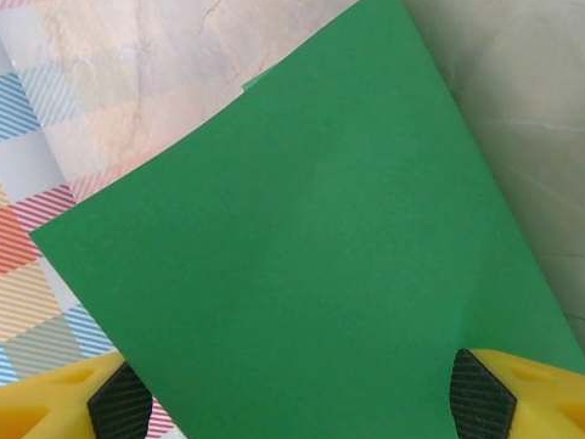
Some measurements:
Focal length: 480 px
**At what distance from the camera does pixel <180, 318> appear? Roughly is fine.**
0.08 meters

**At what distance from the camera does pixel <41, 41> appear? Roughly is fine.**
0.44 meters

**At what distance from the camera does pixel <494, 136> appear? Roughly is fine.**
0.11 meters

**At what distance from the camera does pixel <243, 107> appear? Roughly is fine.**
0.09 meters

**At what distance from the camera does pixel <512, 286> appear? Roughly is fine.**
0.11 meters

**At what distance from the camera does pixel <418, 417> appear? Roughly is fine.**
0.10 meters

